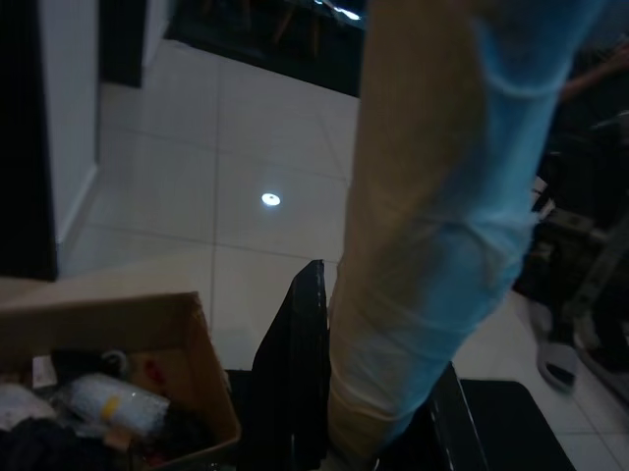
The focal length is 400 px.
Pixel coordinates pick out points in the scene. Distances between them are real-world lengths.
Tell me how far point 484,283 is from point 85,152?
3.367ft

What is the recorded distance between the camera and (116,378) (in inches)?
28.10

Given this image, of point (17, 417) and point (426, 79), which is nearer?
point (426, 79)

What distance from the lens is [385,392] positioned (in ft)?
0.205

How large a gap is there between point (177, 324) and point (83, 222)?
423 mm

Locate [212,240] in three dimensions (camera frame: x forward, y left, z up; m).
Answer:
(1.121, 0.294, -0.021)

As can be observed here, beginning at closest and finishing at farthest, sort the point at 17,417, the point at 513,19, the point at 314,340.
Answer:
1. the point at 513,19
2. the point at 314,340
3. the point at 17,417

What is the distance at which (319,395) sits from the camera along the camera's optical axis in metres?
0.067

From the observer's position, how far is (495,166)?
0.061 m

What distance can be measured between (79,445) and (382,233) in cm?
69.7

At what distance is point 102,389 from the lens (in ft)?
2.140

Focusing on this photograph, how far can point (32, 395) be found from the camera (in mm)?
631

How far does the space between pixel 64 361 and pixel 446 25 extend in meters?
0.816

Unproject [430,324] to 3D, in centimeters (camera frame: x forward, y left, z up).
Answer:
(6.7, -1.9, -1.5)

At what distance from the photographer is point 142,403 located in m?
0.655

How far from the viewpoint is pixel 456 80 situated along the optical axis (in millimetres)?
59

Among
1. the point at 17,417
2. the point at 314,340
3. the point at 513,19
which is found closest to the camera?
the point at 513,19

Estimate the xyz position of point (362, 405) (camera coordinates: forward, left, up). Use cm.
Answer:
(6.2, -0.7, -2.7)

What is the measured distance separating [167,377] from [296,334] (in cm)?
79.3

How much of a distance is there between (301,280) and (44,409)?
72.3cm

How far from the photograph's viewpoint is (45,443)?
0.545 m

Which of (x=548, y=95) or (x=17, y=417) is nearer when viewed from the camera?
(x=548, y=95)
